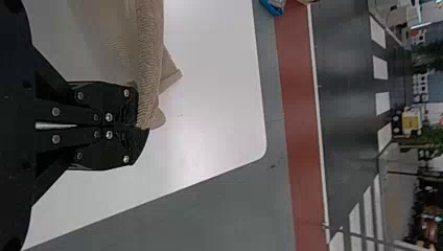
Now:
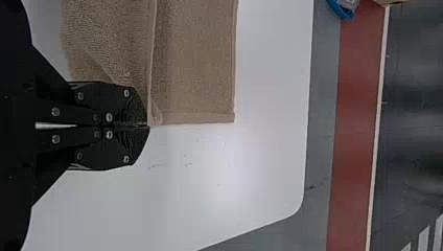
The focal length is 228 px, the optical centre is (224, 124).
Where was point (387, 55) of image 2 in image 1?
[315, 46]
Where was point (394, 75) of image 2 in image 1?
[323, 62]
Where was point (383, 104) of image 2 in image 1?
[319, 86]
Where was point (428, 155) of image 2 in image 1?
[360, 127]
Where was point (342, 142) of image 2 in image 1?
[291, 124]
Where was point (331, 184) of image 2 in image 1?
[288, 162]
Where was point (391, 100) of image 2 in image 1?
[324, 83]
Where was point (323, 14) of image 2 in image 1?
[258, 12]
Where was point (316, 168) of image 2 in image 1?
[273, 149]
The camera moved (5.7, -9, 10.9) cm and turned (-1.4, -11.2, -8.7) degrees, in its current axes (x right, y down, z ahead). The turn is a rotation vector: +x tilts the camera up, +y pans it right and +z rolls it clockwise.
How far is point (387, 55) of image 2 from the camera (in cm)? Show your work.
In image 1: (315, 46)
Lens distortion: small
Without the rotation = (315, 46) rotated by (1.4, 11.2, 8.7) degrees = (386, 51)
Parallax in y = 51 - 55 = -4 px, too small to triangulate
Depth: about 251.4 cm
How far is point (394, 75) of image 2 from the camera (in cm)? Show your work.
In image 1: (323, 62)
Lens distortion: small
Without the rotation = (323, 62) rotated by (1.4, 11.2, 8.7) degrees = (393, 70)
Parallax in y = 70 - 75 = -5 px, too small to triangulate
Depth: about 266.8 cm
